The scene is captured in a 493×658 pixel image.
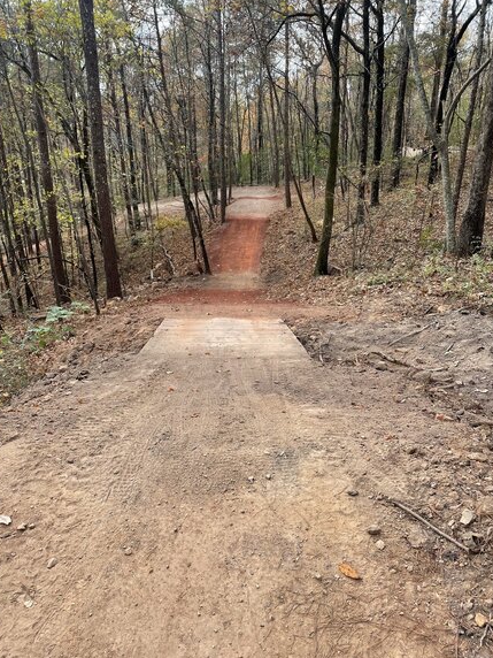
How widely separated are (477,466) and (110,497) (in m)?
2.80

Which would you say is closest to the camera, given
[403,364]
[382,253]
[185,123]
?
[403,364]

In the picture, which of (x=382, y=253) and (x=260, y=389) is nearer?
(x=260, y=389)

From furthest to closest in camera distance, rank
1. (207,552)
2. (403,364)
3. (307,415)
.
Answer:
(403,364) > (307,415) > (207,552)

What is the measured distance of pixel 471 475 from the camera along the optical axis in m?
3.27

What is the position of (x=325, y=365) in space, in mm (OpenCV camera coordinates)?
(1070, 488, 5896)

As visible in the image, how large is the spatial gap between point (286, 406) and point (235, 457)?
107cm

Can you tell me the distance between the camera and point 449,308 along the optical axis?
6.72 metres

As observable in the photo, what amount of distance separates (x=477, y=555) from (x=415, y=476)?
0.72 metres

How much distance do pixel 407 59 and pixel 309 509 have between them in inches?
762

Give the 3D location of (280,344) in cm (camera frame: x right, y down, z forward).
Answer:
(54, 24, 684)

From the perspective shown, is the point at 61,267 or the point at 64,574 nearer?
the point at 64,574

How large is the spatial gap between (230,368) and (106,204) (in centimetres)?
712

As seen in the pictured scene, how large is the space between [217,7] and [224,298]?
11047mm

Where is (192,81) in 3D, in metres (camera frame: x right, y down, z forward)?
(-2.34, -10.71, 18.75)

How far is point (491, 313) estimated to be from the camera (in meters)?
6.06

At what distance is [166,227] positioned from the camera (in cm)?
2091

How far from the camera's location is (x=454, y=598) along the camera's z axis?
2423mm

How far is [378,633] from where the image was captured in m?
2.28

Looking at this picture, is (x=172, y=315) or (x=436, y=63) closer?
(x=172, y=315)

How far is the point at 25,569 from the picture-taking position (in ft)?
8.87

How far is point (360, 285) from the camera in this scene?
9981mm

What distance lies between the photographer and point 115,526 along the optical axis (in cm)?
301
